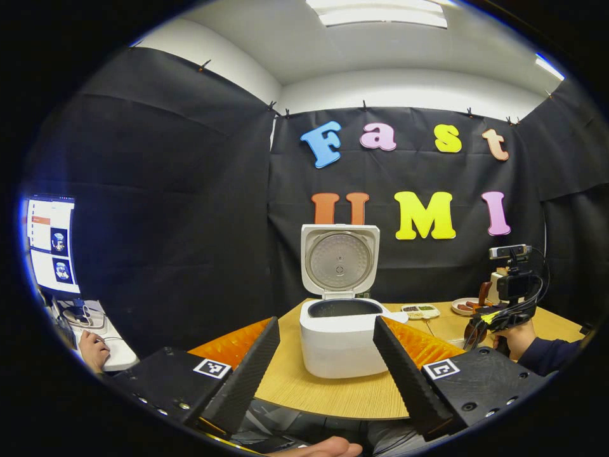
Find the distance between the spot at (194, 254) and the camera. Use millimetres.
about 810 millimetres

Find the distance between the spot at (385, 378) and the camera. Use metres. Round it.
about 0.31 metres

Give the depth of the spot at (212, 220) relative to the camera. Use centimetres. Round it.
about 90 centimetres

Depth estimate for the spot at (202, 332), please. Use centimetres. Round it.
about 76 centimetres

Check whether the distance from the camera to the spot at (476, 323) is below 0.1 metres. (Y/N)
N

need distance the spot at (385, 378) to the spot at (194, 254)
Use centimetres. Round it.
about 87 centimetres

